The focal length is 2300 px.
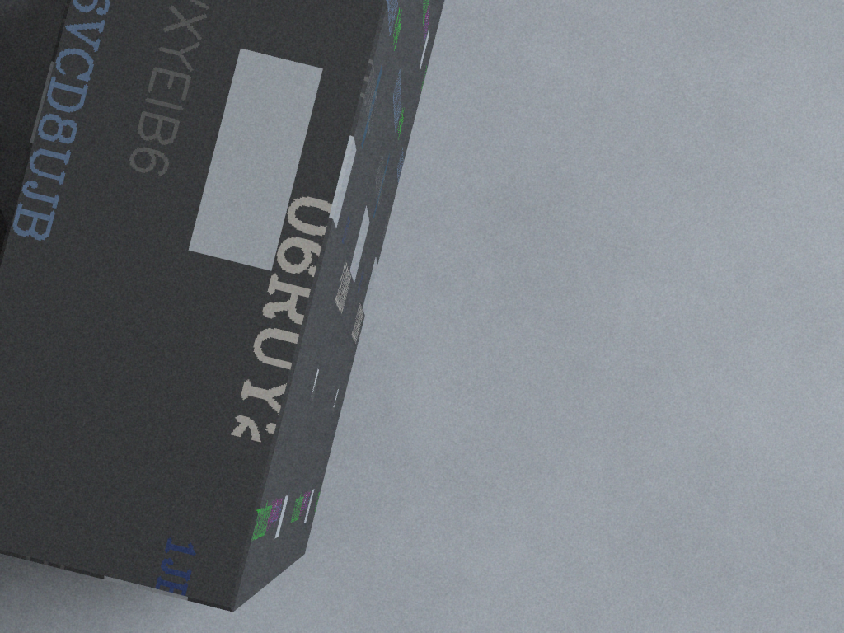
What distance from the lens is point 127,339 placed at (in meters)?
0.448

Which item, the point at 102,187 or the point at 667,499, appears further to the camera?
the point at 667,499

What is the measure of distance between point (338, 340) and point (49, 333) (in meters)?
0.161

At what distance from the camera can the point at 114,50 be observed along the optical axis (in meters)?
0.452

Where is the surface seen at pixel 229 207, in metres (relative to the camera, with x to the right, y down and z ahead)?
(-0.038, -0.021, 0.450)

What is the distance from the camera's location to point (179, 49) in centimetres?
45.2

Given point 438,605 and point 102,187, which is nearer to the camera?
point 102,187

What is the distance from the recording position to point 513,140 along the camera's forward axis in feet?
2.450

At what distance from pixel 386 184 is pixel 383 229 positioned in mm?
60

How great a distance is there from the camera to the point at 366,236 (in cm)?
61.1

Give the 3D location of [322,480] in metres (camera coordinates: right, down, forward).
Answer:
(-0.032, 0.052, 0.733)

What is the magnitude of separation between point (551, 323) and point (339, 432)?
7.7 centimetres

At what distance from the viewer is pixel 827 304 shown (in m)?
0.744

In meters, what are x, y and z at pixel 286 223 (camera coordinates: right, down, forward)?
(-0.027, -0.018, 0.450)

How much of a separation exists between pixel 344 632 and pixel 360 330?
0.317 feet

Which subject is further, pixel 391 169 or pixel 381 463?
pixel 381 463

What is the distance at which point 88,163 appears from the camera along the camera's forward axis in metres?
0.450

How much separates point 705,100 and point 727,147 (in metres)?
0.017

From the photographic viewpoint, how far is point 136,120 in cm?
45.1

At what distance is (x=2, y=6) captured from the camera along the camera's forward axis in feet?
2.457

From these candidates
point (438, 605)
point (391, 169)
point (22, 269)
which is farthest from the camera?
point (438, 605)

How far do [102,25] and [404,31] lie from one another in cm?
10.9

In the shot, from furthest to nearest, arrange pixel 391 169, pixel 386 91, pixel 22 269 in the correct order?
pixel 391 169
pixel 386 91
pixel 22 269
